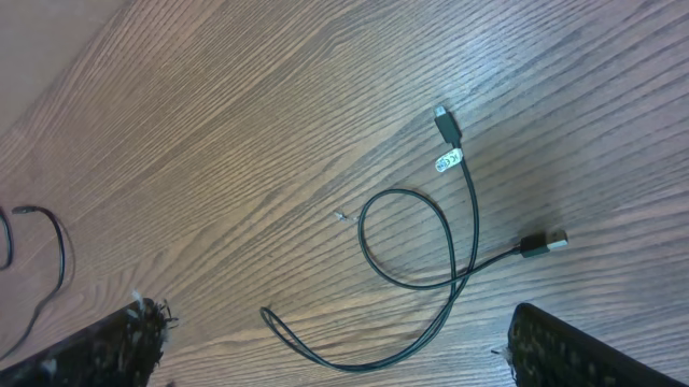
**Question:** Would moving the gripper 10 inches in its pointing direction leave it still before the small connector near <536, 245>?
**Answer:** no

**Question:** How far across, left or right, is the small connector near <536, 245> from the jaws?
**Answer:** right 5.5 inches

